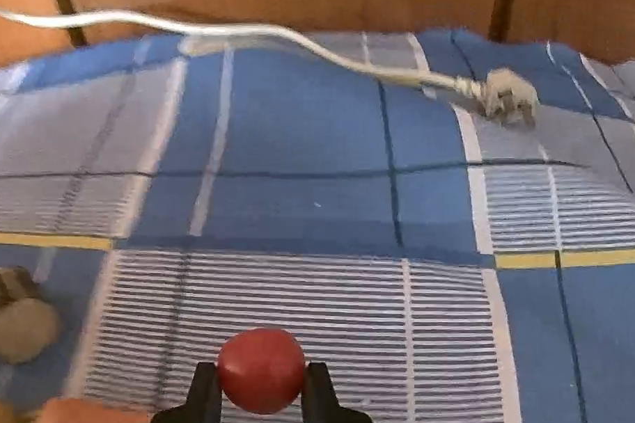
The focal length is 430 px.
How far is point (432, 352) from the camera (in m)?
0.151
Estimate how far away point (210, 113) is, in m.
0.241
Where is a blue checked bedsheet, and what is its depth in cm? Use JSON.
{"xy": [588, 304], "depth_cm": 14.8}
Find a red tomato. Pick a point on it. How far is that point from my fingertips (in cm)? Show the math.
Where the fingertips would meet: pixel (263, 378), depth: about 12.9 cm
Red tomato: pixel (260, 364), depth: about 10.9 cm
Ahead = object depth - fingertip depth = 10.9 - 12.9 = -2.0 cm
Right of the fingertips: about -0.1 cm
Down from the fingertips: about -1.0 cm
Straight-line distance = sqrt(ahead^2 + right^2 + down^2) = sqrt((-2.0)^2 + (-0.1)^2 + (-1.0)^2) = 2.2 cm
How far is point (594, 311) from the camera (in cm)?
14.6
